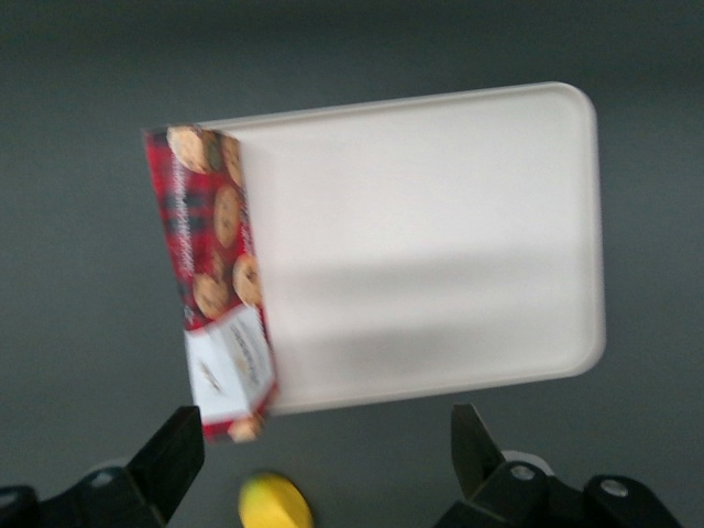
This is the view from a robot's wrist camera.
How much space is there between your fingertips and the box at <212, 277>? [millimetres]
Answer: around 189 mm
